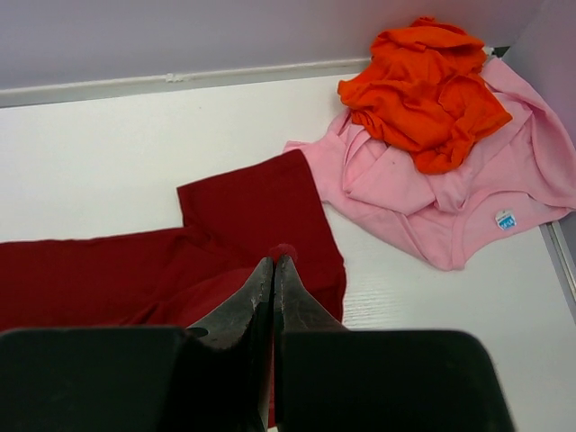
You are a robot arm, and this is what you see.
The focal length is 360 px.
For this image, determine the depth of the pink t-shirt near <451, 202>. 44.8 cm
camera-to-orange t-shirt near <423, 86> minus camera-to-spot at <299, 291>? 37.0 cm
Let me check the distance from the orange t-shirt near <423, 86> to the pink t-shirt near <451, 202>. 15.9 cm
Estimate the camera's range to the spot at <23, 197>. 48.7 cm
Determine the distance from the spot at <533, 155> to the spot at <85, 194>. 64.3 cm
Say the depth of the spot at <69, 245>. 46.0 cm
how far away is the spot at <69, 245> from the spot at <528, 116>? 66.3 cm
